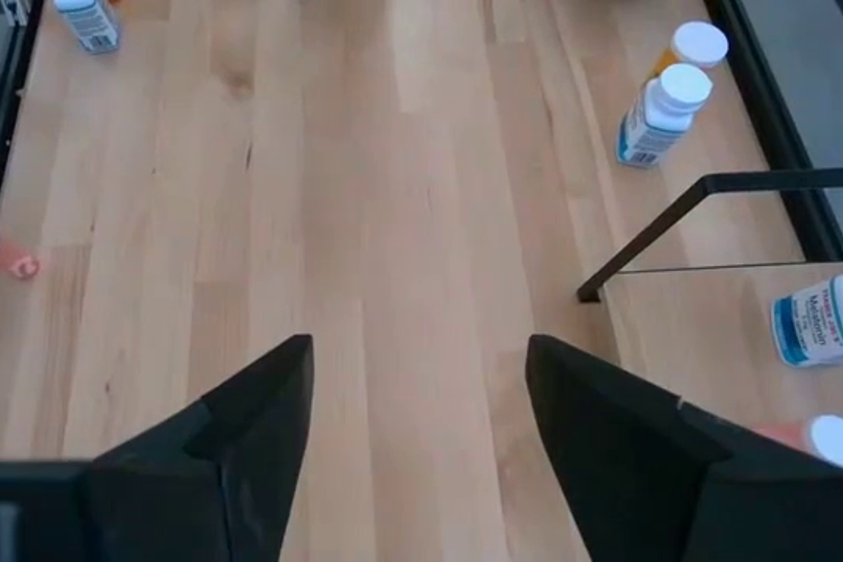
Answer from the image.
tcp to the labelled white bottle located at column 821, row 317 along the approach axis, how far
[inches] 7.7 inches
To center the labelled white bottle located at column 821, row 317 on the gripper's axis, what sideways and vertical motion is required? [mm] 282 millimetres right and 81 millimetres down
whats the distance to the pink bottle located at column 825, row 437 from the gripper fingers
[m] 0.307 metres
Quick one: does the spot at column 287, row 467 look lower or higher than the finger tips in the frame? Lower
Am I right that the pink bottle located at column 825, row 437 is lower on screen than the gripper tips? Yes
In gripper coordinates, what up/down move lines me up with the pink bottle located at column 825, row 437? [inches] 5.0 inches down
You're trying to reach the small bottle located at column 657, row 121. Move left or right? Right
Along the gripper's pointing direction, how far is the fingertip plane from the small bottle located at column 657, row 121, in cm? 33.7 centimetres
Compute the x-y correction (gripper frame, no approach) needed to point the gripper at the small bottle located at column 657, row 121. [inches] 9.0 inches right and 1.2 inches up
